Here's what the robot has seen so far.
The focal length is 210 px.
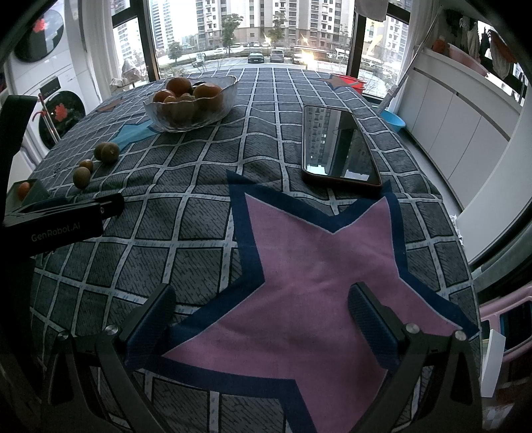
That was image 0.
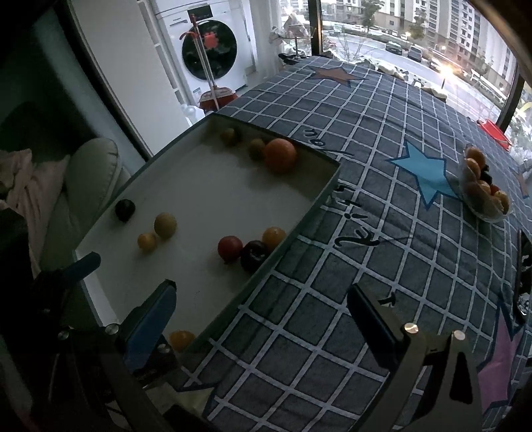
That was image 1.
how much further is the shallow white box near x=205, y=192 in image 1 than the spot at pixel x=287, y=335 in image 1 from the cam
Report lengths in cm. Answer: 8.0 cm.
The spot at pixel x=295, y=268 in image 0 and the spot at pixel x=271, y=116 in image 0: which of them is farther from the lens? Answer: The spot at pixel x=271, y=116 in image 0.
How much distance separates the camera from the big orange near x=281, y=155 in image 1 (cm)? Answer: 20.9 cm.
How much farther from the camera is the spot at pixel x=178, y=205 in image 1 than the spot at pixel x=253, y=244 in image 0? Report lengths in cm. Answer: 10.2 cm.
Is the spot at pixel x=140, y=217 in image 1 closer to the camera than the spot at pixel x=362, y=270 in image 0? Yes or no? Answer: No.
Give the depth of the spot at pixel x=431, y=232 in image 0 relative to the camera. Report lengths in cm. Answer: 12.7 cm.
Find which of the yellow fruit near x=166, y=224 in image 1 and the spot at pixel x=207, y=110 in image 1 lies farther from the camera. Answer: The spot at pixel x=207, y=110 in image 1.
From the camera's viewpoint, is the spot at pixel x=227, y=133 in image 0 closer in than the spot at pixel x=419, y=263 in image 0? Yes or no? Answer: No.
